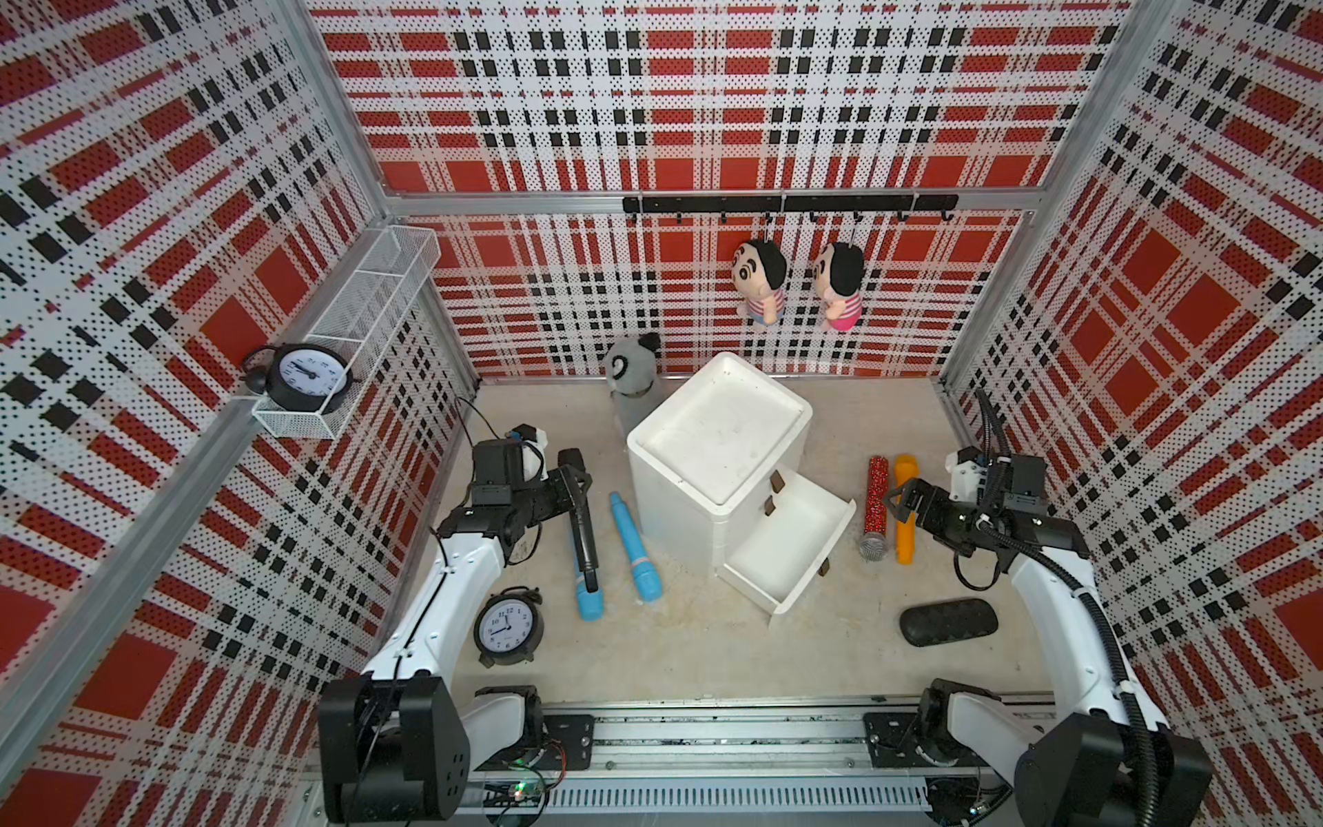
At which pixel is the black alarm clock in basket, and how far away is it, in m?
(309, 378), 0.652 m
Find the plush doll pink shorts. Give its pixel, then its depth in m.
(839, 270), 0.956 m
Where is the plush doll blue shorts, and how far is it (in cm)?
(759, 267), 92.9 cm
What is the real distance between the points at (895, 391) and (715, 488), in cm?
69.5
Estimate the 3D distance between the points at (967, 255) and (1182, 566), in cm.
63.7
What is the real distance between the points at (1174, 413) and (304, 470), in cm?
124.0
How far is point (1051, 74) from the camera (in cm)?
78.5
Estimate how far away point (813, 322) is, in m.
1.182
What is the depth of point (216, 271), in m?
0.607
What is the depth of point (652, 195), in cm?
91.0
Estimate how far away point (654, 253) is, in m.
1.030
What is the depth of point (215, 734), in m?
0.599
